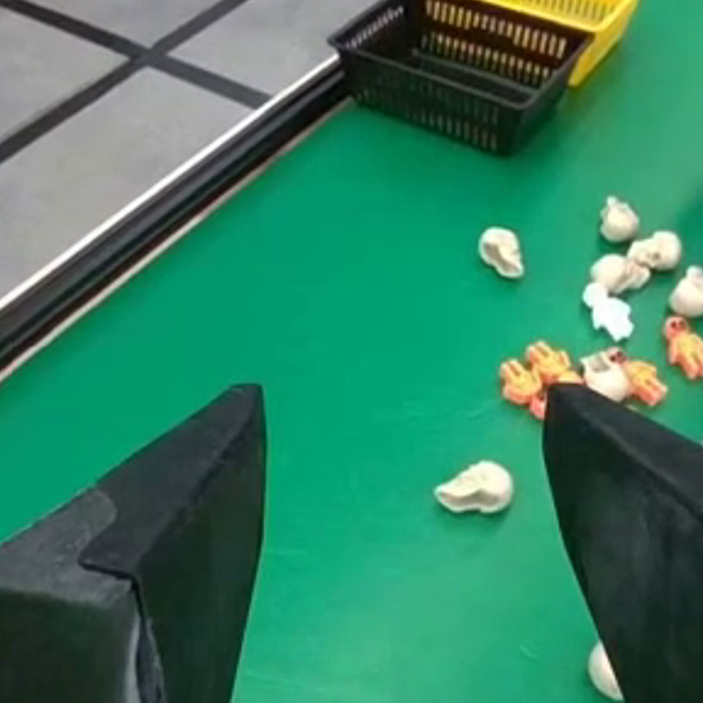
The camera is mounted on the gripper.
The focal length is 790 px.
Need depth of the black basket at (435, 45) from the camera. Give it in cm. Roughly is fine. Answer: 60 centimeters
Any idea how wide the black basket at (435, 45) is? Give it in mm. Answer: 154 millimeters
